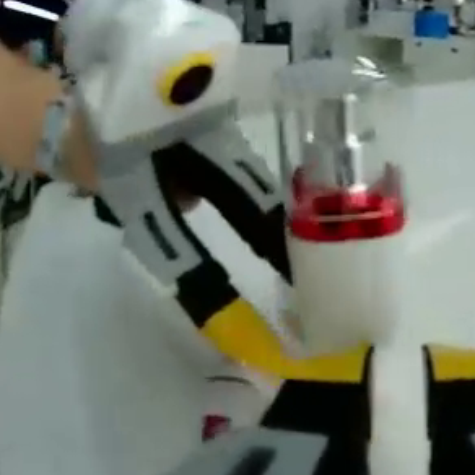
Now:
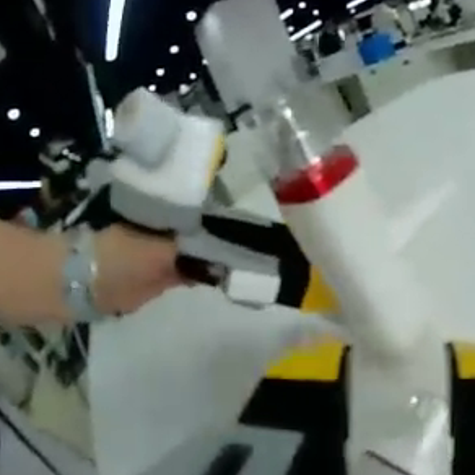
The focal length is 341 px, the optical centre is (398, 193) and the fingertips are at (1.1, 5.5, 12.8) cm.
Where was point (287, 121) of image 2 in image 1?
[344, 112]
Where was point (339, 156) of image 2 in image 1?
[389, 183]
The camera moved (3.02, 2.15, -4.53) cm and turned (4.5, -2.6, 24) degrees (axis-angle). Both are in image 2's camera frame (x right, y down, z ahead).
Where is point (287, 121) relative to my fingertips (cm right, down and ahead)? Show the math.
Match in image 1: (344, 112)
Lens distortion: too large to triangulate
Depth: about 14.9 cm
Right of the camera: about -5.2 cm
Down from the camera: about -3.4 cm
From the fingertips = (right, down, depth) - fingertips = (-5.2, -3.4, 14.9) - (1.1, 5.5, 12.8) = (-6.3, -8.9, 2.1) cm
Is that point where the fingertips would close? no
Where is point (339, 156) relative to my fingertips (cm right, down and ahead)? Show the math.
Match in image 1: (389, 183)
Lens distortion: small
Corrected for the turn = (389, 183) rotated by (-4.5, 2.6, -24) degrees = (406, 210)
Disparity in x = 406 - 339 = 67 px
Pixels from centre = 406 - 398 = 8 px
Depth = (focal length * move right - pixels from centre * move ahead) / disparity = (341 * 3.02 - 8 * (-4.53)) / 67 = (1029.82 - (-36.24)) / 67 = 1066.06 / 67 = 15.9 cm
Right of the camera = (x - centre x) * depth / focal length = (339 - 398) * 15.9 / 341 = -2.8 cm
Down from the camera = (y - centre y) * depth / focal length = (156 - 193) * 15.9 / 341 = -1.7 cm
From the fingertips = (right, down, depth) - fingertips = (-2.8, -1.7, 15.9) - (1.1, 5.5, 12.8) = (-3.9, -7.2, 3.1) cm
Is that point where the fingertips would close? no
